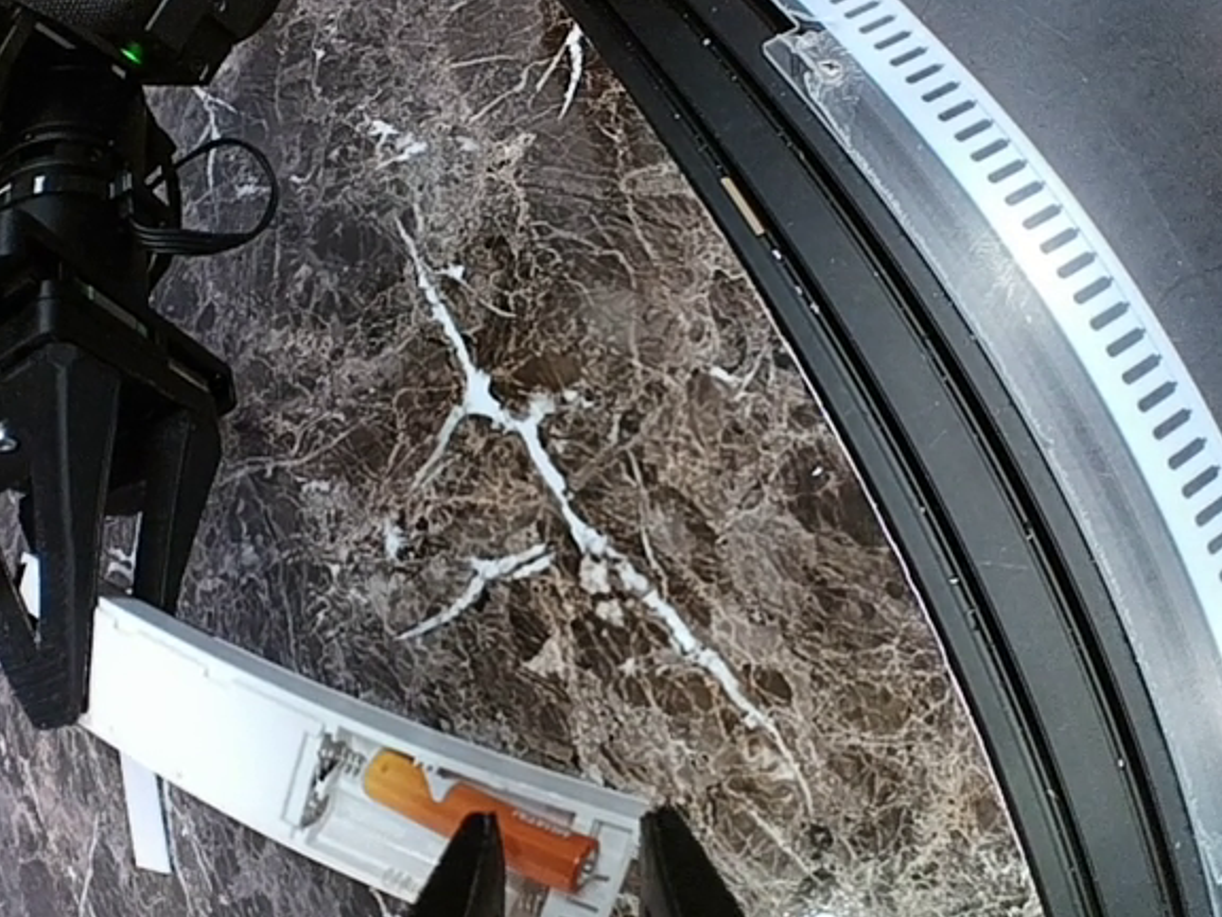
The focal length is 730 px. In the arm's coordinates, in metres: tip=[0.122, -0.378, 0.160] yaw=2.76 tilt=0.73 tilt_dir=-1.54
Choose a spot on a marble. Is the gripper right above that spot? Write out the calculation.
Marble: pixel (537, 504)
Going straight down, the gripper lands at: (612, 807)
Gap right in the image ≈ -0.064 m
Gap up in the image ≈ 0.076 m
Image right, in the arm's axes = (cos(yaw), sin(yaw)) = (cos(2.76), sin(2.76)) = (-0.928, 0.372)
Image up, in the arm's axes = (-sin(yaw), cos(yaw)) = (-0.372, -0.928)
Move = gap right × image right + gap up × image up = -0.064 × (-0.928, 0.372) + 0.076 × (-0.372, -0.928) = (0.031, -0.094) m
New position = tip + move = (0.122, -0.378) + (0.031, -0.094) = (0.153, -0.472) m
Length of the move = √(0.031² + (-0.094)²) = 0.099 m
Lined up (within 0.02 m)? 0.099 ≥ 0.02, so no
